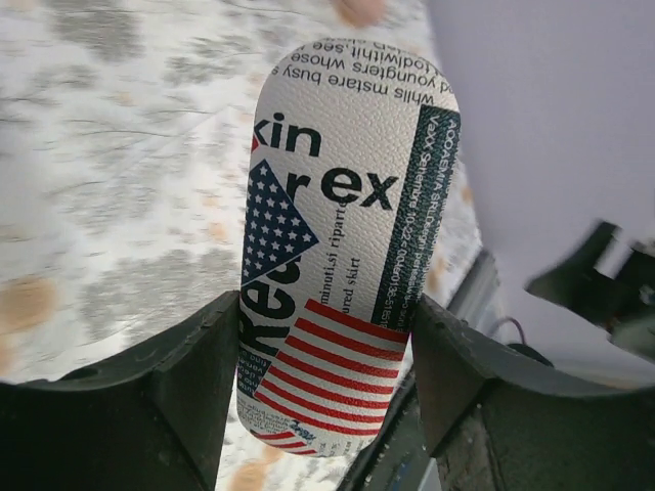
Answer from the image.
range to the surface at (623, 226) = 69.0 cm
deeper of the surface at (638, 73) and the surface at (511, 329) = the surface at (511, 329)
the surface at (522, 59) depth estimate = 64.3 cm
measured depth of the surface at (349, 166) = 11.1 cm
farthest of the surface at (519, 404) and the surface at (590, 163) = the surface at (590, 163)
